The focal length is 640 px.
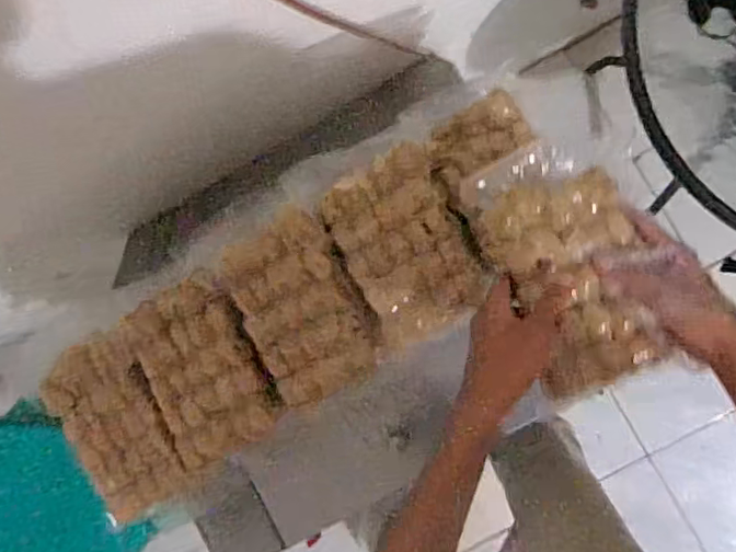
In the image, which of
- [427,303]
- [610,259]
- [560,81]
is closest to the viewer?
[610,259]

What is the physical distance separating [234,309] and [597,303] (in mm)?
384

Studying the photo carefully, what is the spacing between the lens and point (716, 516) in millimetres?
1431

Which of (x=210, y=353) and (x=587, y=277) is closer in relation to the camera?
(x=587, y=277)

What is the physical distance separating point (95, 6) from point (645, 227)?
544 mm

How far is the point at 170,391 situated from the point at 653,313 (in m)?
0.520

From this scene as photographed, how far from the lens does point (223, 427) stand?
29.35 inches

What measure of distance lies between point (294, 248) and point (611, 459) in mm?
1151

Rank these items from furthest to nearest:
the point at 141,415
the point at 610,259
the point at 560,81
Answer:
the point at 560,81
the point at 141,415
the point at 610,259

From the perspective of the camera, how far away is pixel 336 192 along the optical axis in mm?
698

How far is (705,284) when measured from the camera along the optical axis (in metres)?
0.528

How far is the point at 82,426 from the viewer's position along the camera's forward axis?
0.768m

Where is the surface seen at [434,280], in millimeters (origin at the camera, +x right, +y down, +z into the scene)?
(72, 4, 680)

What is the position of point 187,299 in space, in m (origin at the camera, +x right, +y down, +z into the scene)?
(-0.198, 0.024, 0.720)

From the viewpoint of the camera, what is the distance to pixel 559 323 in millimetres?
557

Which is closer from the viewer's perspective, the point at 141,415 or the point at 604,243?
the point at 604,243

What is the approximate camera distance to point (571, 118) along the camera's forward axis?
56.32 inches

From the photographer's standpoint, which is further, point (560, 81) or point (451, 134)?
point (560, 81)

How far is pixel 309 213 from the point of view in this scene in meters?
0.704

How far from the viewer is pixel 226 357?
726 mm

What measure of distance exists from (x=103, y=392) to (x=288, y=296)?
0.820 feet

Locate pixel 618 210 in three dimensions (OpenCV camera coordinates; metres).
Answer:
(0.227, -0.060, 0.561)

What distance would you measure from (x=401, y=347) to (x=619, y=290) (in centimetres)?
24.3
